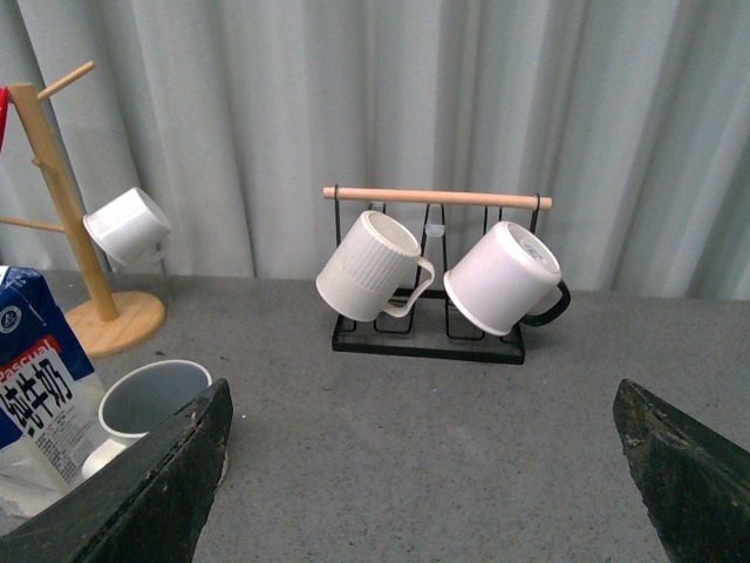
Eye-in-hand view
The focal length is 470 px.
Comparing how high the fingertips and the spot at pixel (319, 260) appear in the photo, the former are lower.
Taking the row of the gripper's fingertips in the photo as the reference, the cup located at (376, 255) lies above it.
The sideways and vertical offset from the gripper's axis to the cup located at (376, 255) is 8 mm to the left and 137 mm down.
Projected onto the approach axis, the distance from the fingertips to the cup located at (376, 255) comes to 345 mm.
